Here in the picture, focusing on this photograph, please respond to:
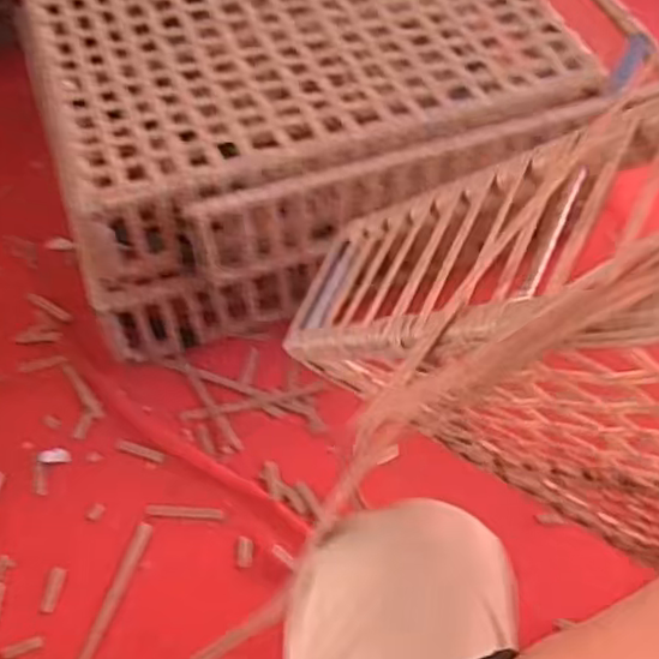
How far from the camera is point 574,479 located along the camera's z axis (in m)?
0.670

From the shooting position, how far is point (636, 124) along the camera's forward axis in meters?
0.424

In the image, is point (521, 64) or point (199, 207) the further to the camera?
point (521, 64)

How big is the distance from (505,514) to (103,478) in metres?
0.523

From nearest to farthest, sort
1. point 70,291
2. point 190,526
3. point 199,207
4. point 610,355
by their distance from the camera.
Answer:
point 610,355 → point 199,207 → point 190,526 → point 70,291

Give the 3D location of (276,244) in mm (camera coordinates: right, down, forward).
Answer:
(-64, -103, 1000)

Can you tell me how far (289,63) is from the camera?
102.0 cm

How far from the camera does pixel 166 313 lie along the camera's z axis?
1.067 metres

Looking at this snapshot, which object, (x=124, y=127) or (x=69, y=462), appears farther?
(x=69, y=462)

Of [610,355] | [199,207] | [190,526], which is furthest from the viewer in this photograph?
[190,526]

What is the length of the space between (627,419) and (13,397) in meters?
0.894

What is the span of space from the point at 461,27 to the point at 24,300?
0.726m

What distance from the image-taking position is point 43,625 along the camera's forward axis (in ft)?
3.090

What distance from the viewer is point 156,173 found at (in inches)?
36.26

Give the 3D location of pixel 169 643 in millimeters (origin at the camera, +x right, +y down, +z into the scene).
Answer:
(-186, 367, 942)

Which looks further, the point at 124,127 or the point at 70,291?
the point at 70,291

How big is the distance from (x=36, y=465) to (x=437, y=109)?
26.61 inches

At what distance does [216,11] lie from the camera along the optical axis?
42.77 inches

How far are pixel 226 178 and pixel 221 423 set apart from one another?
1.123ft

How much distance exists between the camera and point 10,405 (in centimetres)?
111.3

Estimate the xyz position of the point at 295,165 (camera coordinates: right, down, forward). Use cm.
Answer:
(-3.8, -18.8, 94.4)

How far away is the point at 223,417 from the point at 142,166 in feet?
1.169

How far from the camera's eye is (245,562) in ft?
3.238
